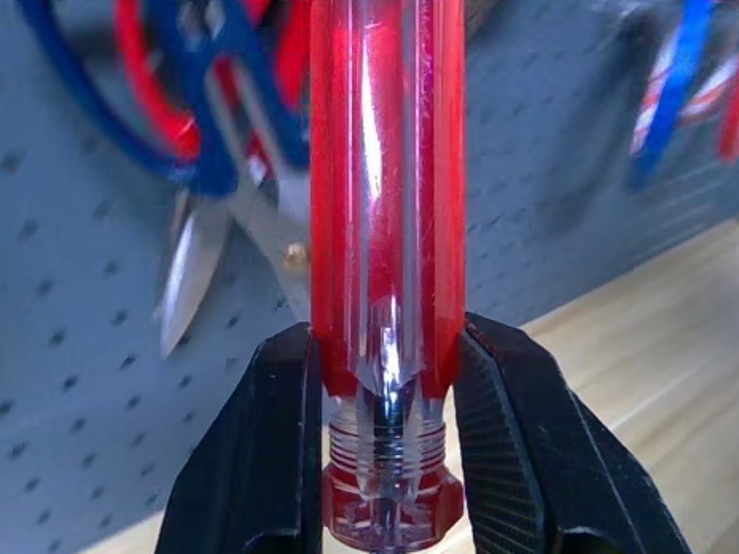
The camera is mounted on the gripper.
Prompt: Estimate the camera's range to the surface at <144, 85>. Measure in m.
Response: 0.177 m.

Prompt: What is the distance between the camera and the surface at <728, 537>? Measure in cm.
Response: 34.4 cm.

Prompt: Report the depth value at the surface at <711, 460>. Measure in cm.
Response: 38.5 cm.

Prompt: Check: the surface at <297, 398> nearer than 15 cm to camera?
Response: Yes.

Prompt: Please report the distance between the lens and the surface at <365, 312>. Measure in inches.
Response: 3.8 in.

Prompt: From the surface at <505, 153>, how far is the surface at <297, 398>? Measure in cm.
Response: 29.4 cm.

